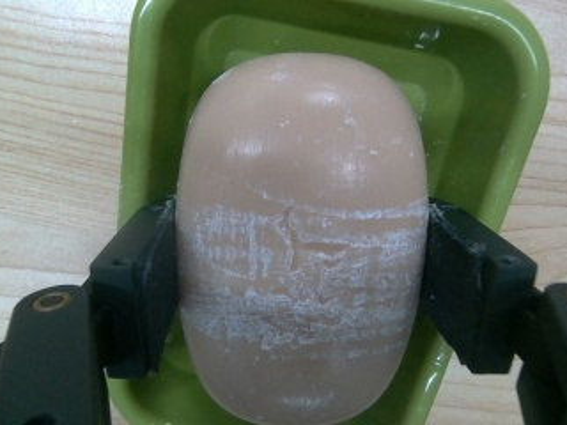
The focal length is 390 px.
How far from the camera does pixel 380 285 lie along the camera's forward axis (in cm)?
7.8

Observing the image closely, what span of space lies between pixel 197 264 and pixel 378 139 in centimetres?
4.3

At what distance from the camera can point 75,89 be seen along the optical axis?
112mm

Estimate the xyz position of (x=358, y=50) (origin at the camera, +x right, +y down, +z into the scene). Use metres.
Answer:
(0.021, -0.046, 0.110)

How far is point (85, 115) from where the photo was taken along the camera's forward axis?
0.375 feet

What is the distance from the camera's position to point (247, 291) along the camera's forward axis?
76 mm

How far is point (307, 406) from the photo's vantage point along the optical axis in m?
0.083

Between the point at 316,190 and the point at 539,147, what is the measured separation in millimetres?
96

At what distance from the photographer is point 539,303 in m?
0.068

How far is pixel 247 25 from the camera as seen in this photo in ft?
0.350

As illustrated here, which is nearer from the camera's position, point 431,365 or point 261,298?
point 261,298

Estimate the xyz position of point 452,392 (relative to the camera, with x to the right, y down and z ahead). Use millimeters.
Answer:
(66, 70, 152)

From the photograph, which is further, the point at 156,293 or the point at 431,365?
the point at 431,365

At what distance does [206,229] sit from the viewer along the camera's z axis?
2.95 inches

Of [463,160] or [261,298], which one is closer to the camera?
[261,298]

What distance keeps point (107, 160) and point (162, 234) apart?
5.5 centimetres

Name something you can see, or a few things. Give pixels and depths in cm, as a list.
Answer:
- green soap dish (511, 98): 9.4 cm
